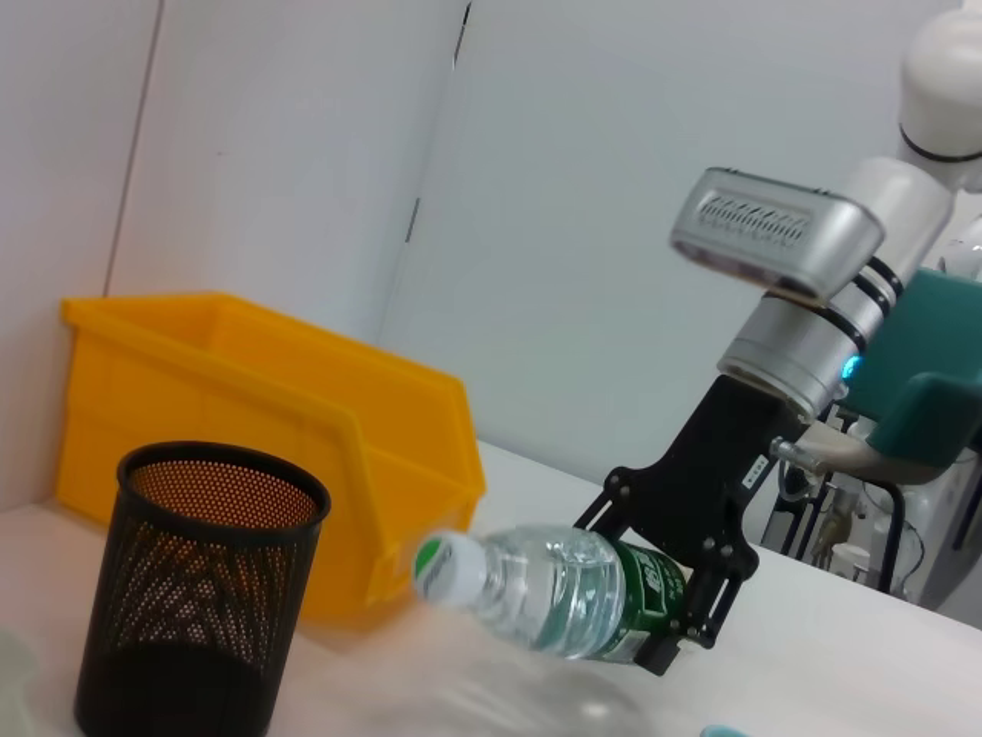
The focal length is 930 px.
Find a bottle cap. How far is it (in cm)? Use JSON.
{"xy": [451, 564], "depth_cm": 38.0}
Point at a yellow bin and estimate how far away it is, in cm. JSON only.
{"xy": [195, 367], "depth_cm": 47.5}
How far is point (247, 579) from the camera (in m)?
0.344
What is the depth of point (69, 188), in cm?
47.8
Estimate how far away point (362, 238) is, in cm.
82.1
